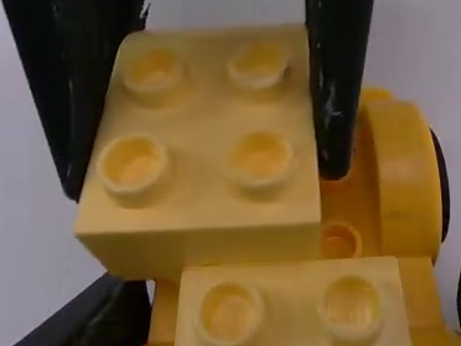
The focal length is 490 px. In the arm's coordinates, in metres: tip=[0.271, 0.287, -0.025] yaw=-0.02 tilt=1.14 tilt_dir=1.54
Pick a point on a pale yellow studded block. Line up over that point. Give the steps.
Pale yellow studded block: at (294, 336)
Going straight down, the gripper lands at: (306, 283)
Gap right in the image ≈ -0.002 m
Gap up in the image ≈ -0.017 m
Image right, in the arm's axes = (cos(yaw), sin(yaw)) = (cos(-0.02), sin(-0.02)) = (1.000, -0.020)
Image up, in the arm's axes = (-sin(yaw), cos(yaw)) = (0.020, 1.000)
Move = gap right × image right + gap up × image up = -0.002 × (1.000, -0.020) + (-0.017) × (0.020, 1.000) = (-0.002, -0.017) m
Goal = tip + move = (0.271, 0.287) + (-0.002, -0.017) = (0.269, 0.270) m
Distance to move = √((-0.002)² + (-0.017)²) = 0.017 m
Lined up before moving (within 0.02 m)? 0.017 < 0.02, so yes
